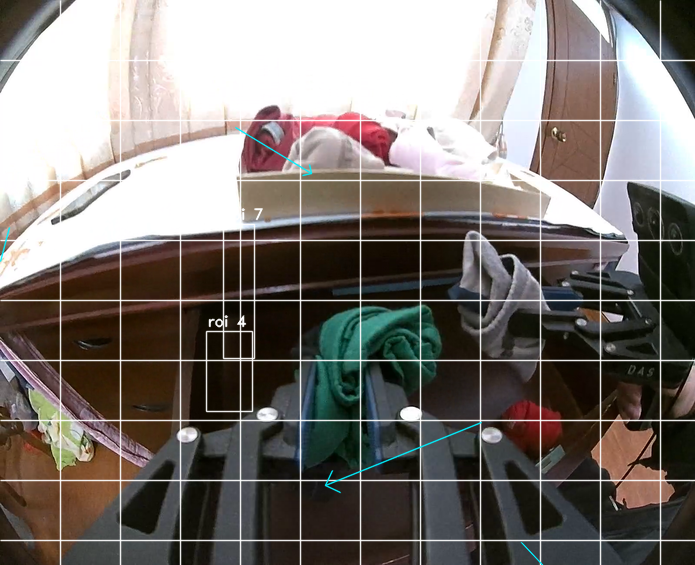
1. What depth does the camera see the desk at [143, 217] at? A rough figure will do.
0.16m.
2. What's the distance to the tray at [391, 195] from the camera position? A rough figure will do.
0.16m.
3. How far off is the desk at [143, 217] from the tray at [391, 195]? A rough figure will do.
0.19m.
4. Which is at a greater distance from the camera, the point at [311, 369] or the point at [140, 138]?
The point at [140, 138].
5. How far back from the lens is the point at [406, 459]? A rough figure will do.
0.06m.
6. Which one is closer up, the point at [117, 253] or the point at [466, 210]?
The point at [117, 253].
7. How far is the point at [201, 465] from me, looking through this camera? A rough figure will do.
0.06m.
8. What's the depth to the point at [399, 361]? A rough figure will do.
0.11m.
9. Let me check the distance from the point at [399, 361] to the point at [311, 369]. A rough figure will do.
0.04m.
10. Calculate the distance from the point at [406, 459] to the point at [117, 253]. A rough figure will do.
0.19m.
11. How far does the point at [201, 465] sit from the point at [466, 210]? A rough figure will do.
0.22m.
